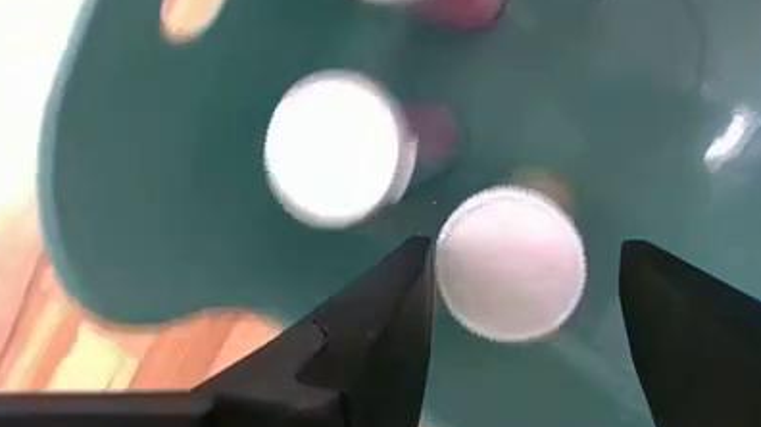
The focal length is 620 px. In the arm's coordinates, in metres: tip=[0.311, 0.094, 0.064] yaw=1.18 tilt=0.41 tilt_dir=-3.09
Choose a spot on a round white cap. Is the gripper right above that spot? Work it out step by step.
Round white cap: at (512, 256)
Where the gripper would land: (529, 264)
Error right in the picture ≈ -0.002 m
Error up in the picture ≈ 0.002 m
Picture right, in the arm's axes = (cos(yaw), sin(yaw)) = (cos(1.18), sin(1.18)) = (0.381, 0.925)
Picture up, in the arm's axes = (-sin(yaw), cos(yaw)) = (-0.925, 0.381)
Move = error right × picture right + error up × picture up = -0.002 × (0.381, 0.925) + 0.002 × (-0.925, 0.381) = (-0.003, -0.001) m
New position = tip + move = (0.311, 0.094) + (-0.003, -0.001) = (0.308, 0.093) m
Distance to move = √((-0.003)² + (-0.001)²) = 0.003 m
Lined up (within 0.02 m)? 0.003 < 0.02, so yes
